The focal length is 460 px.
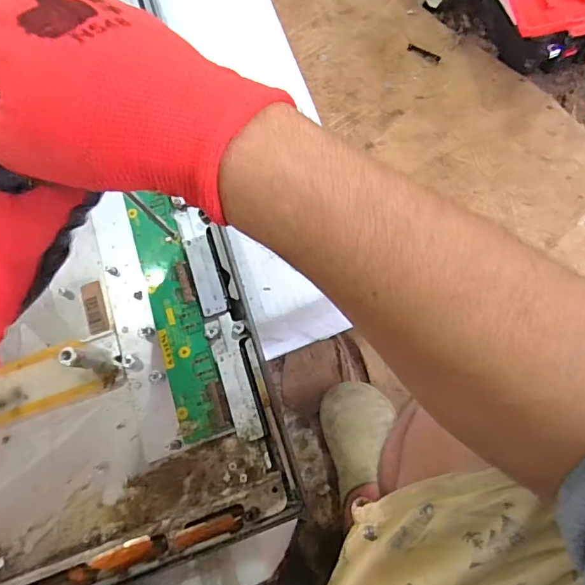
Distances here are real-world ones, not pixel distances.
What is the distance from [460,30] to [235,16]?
495mm

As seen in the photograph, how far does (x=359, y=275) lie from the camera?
0.602 feet

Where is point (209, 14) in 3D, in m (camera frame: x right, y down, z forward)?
(-0.109, -0.369, 0.605)

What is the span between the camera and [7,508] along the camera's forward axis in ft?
1.410

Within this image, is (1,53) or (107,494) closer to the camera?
(1,53)

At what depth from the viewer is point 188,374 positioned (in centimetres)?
42.5

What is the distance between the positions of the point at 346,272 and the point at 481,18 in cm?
93.4

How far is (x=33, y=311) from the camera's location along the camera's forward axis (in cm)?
46.5

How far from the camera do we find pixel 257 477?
0.410m

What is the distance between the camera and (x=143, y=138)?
0.180 meters

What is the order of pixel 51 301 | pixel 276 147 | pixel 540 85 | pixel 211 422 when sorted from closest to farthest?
pixel 276 147
pixel 211 422
pixel 51 301
pixel 540 85

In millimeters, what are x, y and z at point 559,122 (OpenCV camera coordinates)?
(470, -300, 753)

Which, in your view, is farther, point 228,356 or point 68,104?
point 228,356

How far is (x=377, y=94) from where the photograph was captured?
84.6 centimetres

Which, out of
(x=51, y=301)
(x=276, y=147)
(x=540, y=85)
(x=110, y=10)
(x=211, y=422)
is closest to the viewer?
(x=276, y=147)

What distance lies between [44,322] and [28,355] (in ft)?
0.108

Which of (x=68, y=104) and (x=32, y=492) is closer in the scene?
(x=68, y=104)

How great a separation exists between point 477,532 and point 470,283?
174 mm

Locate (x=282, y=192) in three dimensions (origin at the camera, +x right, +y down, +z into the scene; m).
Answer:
(-0.003, -0.039, 0.176)

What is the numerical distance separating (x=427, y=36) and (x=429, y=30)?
14 mm

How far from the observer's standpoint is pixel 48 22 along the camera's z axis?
7.11 inches

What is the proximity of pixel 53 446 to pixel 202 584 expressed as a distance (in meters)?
0.176

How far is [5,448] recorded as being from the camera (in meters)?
0.439
